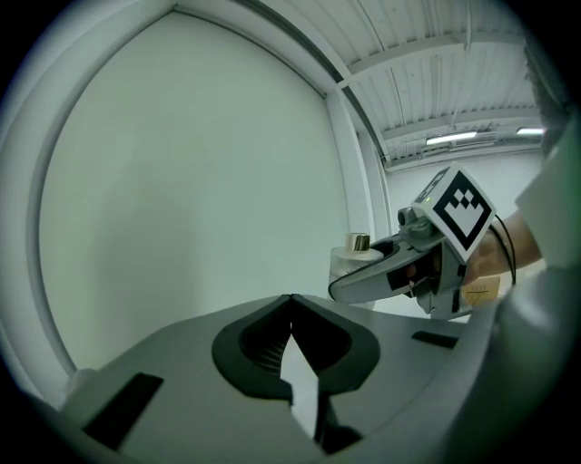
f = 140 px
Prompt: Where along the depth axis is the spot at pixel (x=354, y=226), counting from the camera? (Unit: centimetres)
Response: approximately 104.9 cm

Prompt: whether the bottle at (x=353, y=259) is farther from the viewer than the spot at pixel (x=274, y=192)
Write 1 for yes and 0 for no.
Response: 0

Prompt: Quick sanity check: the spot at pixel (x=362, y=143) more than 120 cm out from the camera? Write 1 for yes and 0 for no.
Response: 1

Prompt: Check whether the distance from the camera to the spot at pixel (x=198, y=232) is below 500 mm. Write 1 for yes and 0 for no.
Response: 1

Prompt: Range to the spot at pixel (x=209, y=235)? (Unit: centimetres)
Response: approximately 33.3 cm

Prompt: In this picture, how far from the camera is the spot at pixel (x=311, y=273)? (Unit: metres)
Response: approximately 0.659 m

